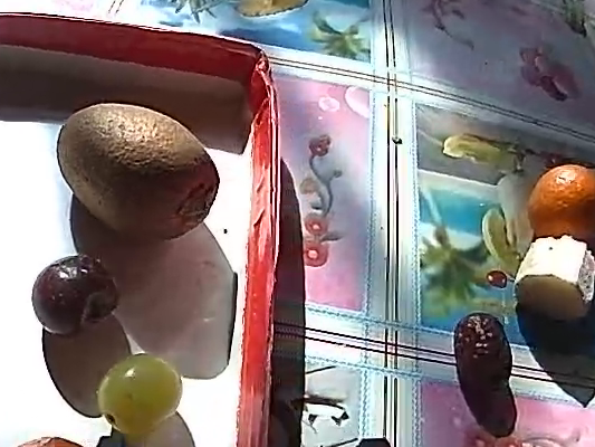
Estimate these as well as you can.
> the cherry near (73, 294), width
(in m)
0.027 meters.
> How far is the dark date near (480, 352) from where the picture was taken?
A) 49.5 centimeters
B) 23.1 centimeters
B
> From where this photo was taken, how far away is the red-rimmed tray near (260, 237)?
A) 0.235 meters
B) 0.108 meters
A
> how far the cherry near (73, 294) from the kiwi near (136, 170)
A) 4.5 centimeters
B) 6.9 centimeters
A
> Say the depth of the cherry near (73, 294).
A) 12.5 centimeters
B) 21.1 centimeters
B
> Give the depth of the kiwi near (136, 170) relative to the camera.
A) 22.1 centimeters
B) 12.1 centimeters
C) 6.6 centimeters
A
